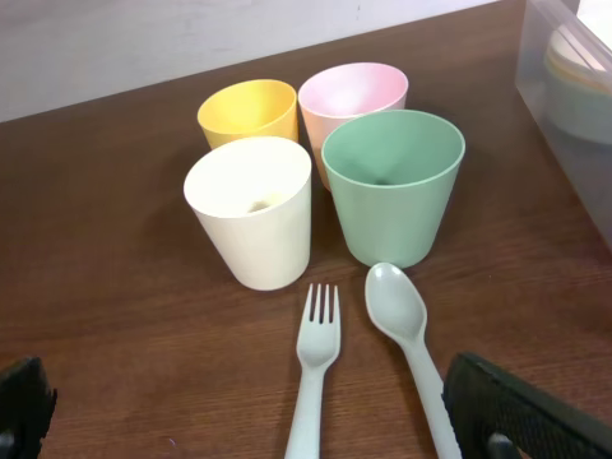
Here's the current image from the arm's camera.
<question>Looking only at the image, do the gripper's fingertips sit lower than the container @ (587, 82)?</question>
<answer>Yes.</answer>
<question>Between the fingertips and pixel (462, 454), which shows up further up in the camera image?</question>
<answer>The fingertips are further up in the camera image.</answer>
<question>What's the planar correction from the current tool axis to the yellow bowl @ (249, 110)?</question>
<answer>0.4 cm to the left and 1.0 cm up in the gripper's frame.</answer>
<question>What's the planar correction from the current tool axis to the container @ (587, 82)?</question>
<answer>20.0 cm to the right and 4.4 cm up in the gripper's frame.</answer>
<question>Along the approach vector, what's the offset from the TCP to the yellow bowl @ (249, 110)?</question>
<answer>28.4 cm more.</answer>
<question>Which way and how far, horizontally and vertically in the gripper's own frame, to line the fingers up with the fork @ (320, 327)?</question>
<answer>Aligning the claw with the fork @ (320, 327) in gripper coordinates takes 4.2 cm to the right and 9.3 cm down.</answer>
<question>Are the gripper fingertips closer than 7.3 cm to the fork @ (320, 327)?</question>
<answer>no</answer>
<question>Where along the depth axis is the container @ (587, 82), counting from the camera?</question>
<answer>24.5 cm or so.</answer>
